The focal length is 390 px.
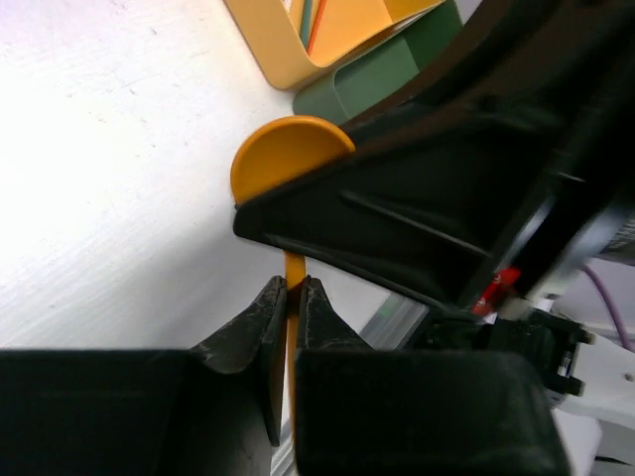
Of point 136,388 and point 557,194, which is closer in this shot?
point 136,388

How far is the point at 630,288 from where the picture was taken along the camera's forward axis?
0.573 meters

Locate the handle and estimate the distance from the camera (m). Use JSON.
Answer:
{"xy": [293, 274], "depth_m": 0.137}

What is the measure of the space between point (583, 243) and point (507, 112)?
0.046 meters

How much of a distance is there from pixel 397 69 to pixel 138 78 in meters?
0.283

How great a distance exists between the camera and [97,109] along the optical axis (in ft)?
0.837

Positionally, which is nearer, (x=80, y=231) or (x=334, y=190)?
(x=334, y=190)

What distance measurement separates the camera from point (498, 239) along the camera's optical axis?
117 millimetres

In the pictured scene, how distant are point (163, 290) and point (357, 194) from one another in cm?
20.5

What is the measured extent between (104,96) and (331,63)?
16.4 centimetres

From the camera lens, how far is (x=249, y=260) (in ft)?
1.055

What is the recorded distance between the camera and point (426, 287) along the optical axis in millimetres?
131

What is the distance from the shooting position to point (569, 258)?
0.115m

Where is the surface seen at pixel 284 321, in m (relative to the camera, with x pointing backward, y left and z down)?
(-0.098, 0.006, 0.020)

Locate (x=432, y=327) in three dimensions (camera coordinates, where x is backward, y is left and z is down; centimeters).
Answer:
(-44.0, -13.8, 9.7)

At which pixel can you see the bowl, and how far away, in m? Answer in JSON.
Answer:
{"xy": [283, 159], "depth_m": 0.124}

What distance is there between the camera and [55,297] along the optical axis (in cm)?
23.9

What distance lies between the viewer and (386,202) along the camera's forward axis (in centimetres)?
12.2
